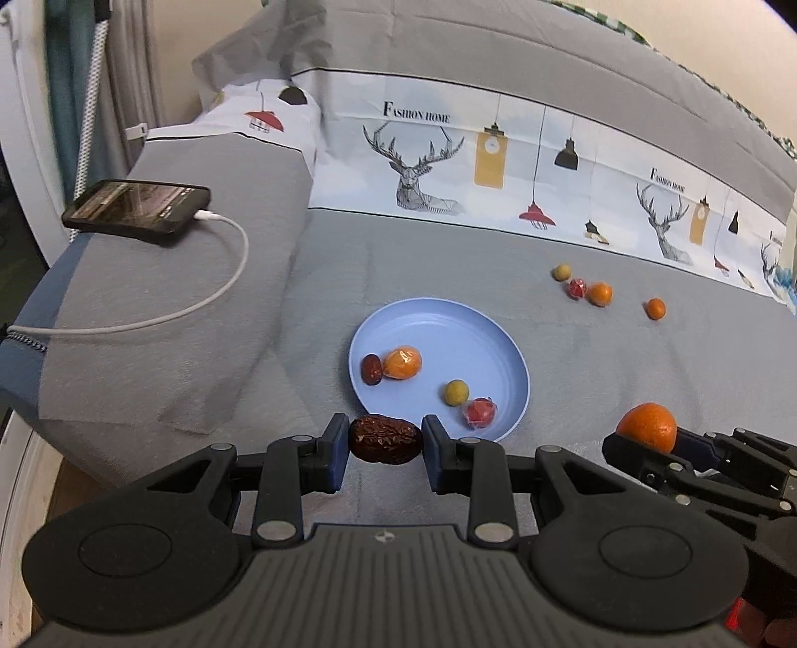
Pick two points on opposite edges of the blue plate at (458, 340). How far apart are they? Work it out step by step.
Real size ≈ 20.1 cm
Edges: (352, 339), (530, 392)
Size in pixels = √((530 − 352)² + (392 − 339)²) = 186 px
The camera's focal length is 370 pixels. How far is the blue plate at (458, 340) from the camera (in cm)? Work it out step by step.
Distance = focal length × real size / size in pixels = 370 × 20.1 / 186 = 40.0 cm
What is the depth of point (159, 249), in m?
0.262
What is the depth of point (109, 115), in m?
0.528
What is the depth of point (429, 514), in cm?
30.9
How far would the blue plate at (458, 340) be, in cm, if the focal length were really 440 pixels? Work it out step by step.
Distance = focal length × real size / size in pixels = 440 × 20.1 / 186 = 47.5 cm
